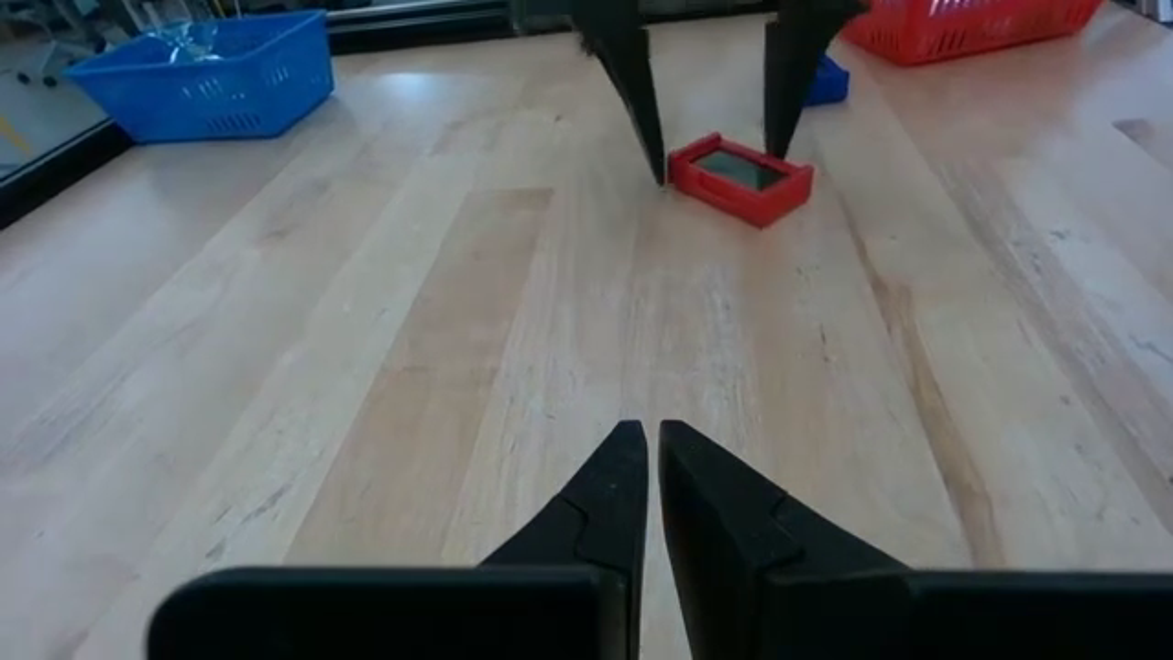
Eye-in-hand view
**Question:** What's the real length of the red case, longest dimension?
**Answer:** Around 2.7 inches long.

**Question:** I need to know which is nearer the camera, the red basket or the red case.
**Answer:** The nearer one is the red case.

